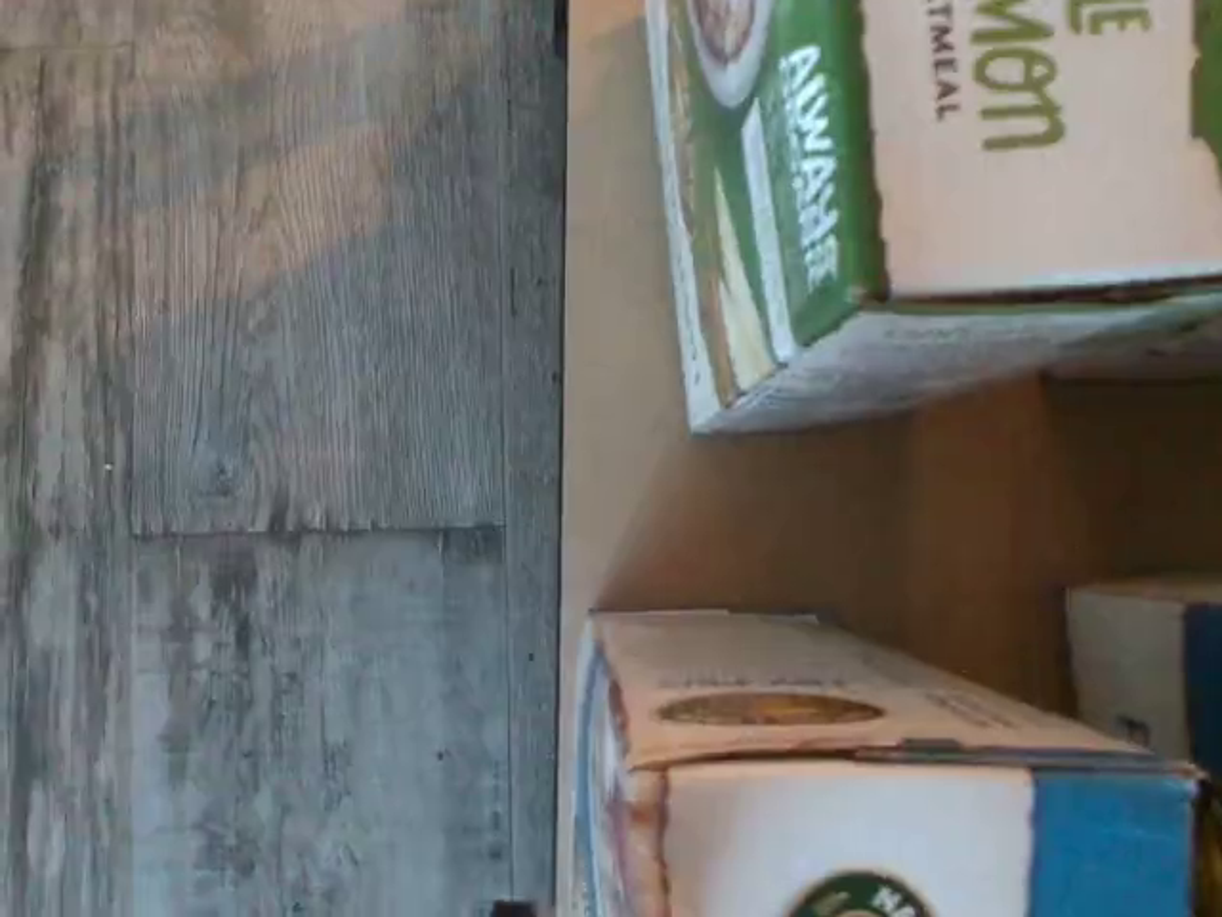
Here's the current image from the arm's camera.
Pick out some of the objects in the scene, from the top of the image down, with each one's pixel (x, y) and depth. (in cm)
green oatmeal box: [871, 205]; 13.3 cm
white and blue box: [1148, 652]; 27.6 cm
white and blue box: [730, 765]; 13.2 cm

